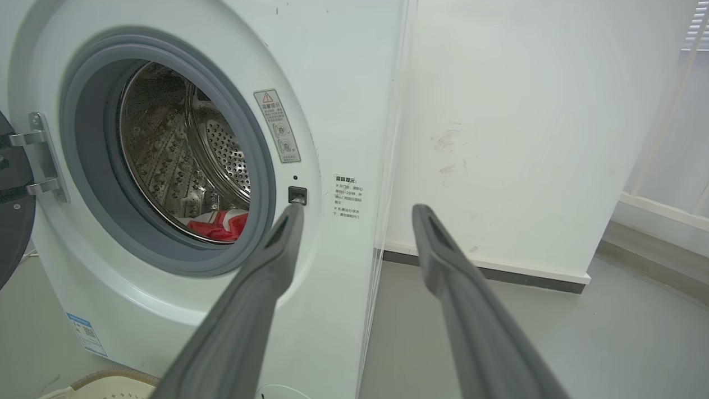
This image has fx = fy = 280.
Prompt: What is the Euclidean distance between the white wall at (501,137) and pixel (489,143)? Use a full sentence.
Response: The actual distance between the white wall at (501,137) and pixel (489,143) is close to 38 mm.

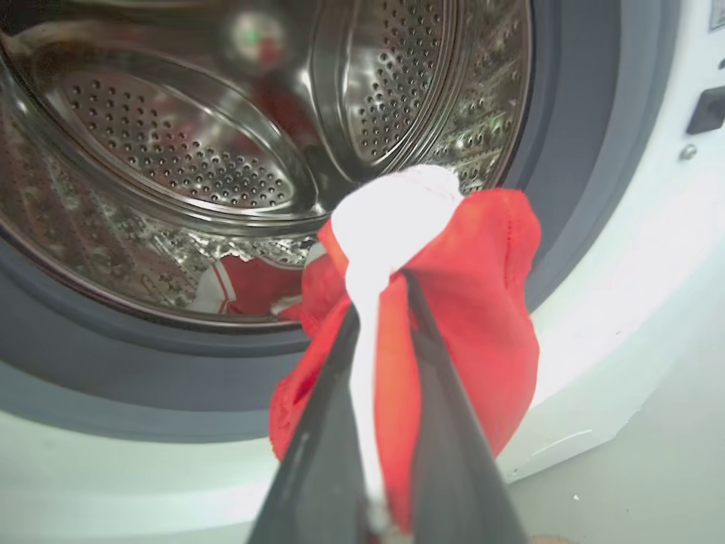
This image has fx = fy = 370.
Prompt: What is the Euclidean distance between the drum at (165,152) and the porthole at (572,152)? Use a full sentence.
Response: The actual distance between the drum at (165,152) and the porthole at (572,152) is close to 501 mm.

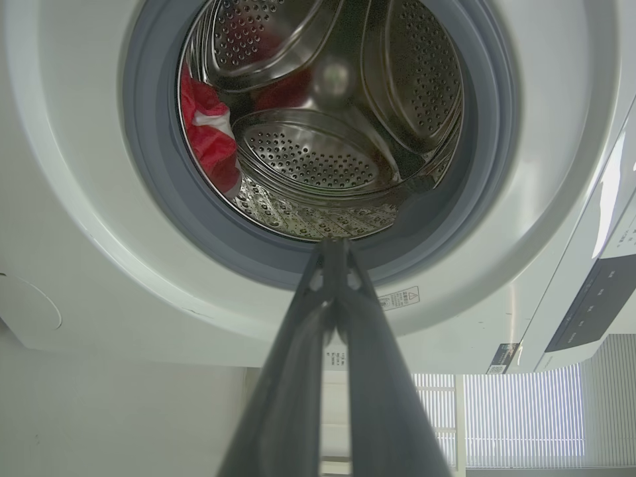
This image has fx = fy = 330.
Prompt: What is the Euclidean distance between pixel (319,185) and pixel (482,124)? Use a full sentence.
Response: The actual distance between pixel (319,185) and pixel (482,124) is close to 498 mm.

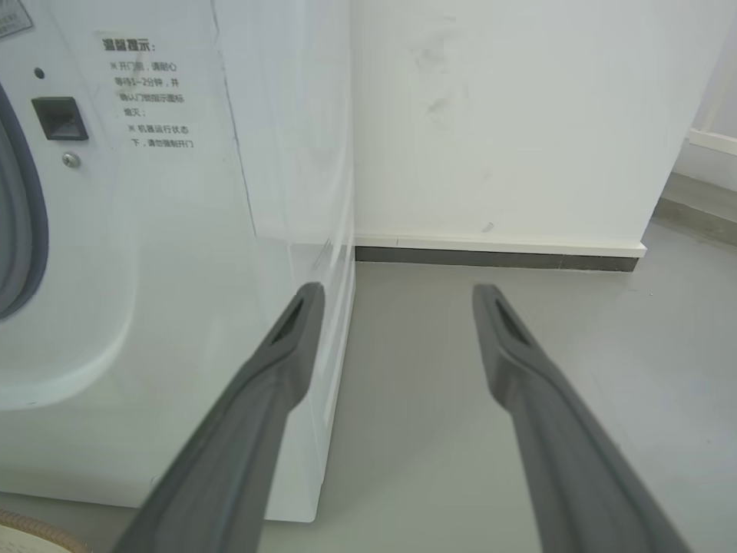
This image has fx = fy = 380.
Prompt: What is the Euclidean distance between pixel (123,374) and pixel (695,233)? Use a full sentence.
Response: The actual distance between pixel (123,374) and pixel (695,233) is close to 1421 mm.

